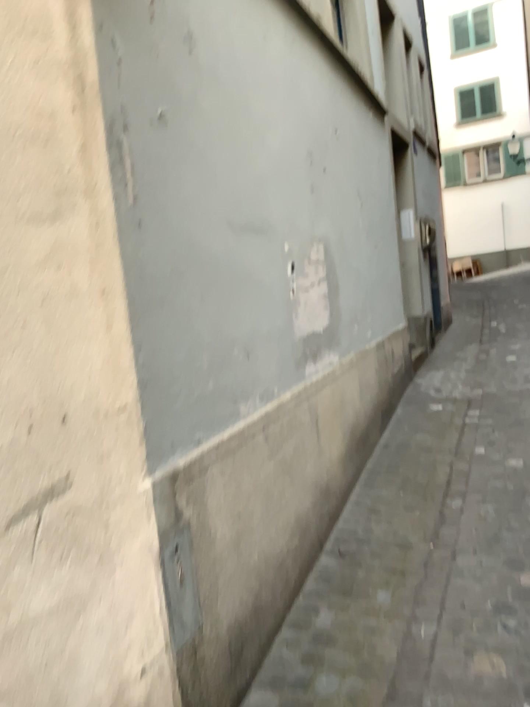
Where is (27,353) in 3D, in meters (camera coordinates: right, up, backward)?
(-0.45, 0.00, -1.12)

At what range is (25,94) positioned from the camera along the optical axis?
1.14 m

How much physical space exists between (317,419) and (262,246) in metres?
0.93

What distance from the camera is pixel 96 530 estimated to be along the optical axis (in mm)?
1275

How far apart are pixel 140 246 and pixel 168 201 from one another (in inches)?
8.6

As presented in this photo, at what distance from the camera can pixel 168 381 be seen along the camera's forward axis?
1.61 m

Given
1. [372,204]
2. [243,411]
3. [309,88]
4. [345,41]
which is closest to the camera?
[243,411]

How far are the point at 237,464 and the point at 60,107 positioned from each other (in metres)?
1.19

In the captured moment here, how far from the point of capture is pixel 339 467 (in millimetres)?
3139

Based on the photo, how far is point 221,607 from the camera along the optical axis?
1.77 meters

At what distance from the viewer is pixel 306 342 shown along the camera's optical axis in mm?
2771

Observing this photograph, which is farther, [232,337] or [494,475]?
[494,475]

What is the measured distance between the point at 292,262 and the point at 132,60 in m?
1.27

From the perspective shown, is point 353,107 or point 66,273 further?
point 353,107

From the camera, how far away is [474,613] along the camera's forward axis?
216 centimetres

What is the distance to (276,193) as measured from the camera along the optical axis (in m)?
2.52

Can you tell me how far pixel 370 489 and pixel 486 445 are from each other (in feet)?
3.24

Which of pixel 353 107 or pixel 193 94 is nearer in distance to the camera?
pixel 193 94

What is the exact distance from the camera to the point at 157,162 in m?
1.63

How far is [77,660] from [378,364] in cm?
324

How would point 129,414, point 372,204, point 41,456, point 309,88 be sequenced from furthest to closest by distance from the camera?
point 372,204
point 309,88
point 129,414
point 41,456

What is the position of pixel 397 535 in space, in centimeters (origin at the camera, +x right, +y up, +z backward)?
(61, -86, -277)

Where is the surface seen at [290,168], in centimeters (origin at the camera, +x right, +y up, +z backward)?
(11, 83, -270)
